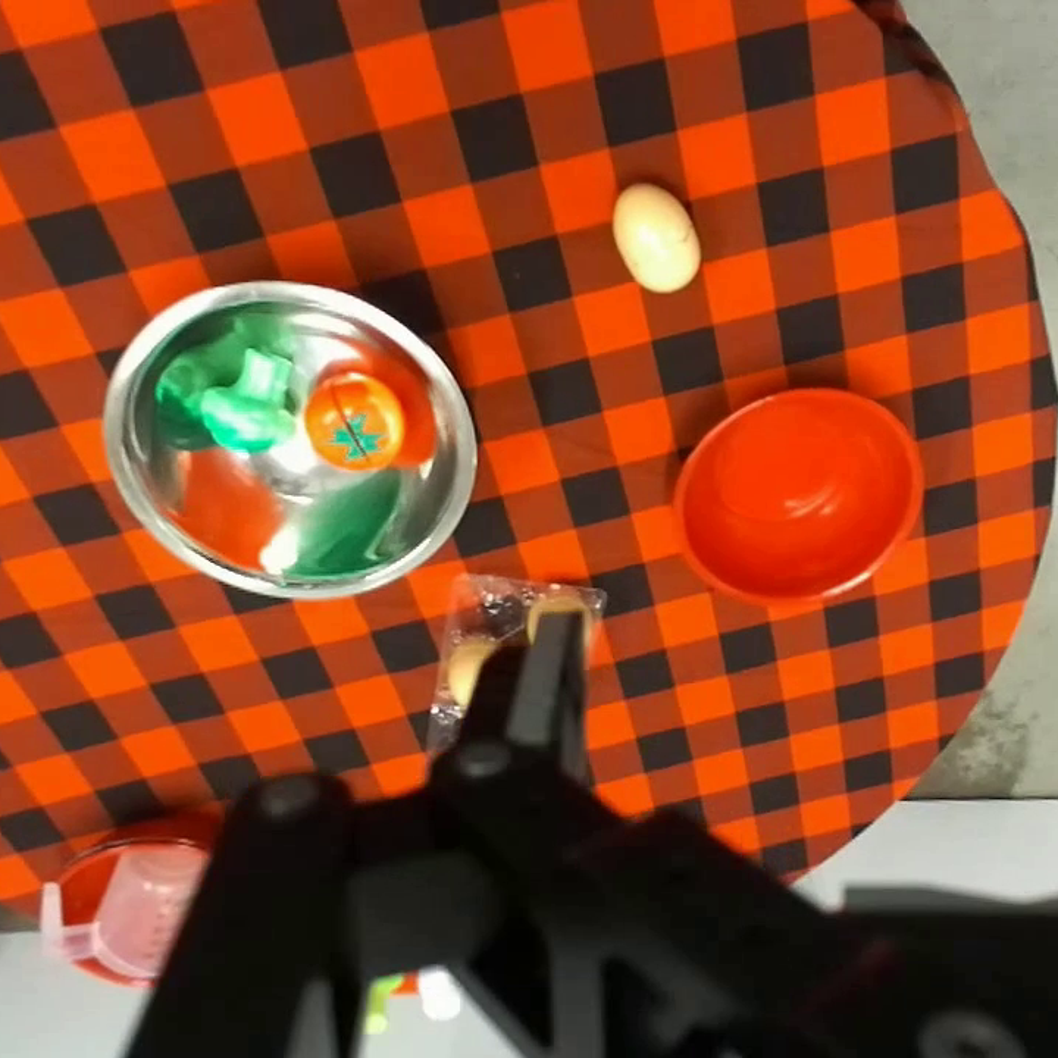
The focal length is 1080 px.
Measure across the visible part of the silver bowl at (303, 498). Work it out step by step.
Actual size: about 19.9 cm
Opposite edges: (105, 395), (472, 487)
Size in pixels = sqrt((472 - 105)^2 + (487 - 395)^2) = 378 px
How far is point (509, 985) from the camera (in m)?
0.113
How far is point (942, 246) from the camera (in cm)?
66.3
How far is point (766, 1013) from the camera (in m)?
0.078
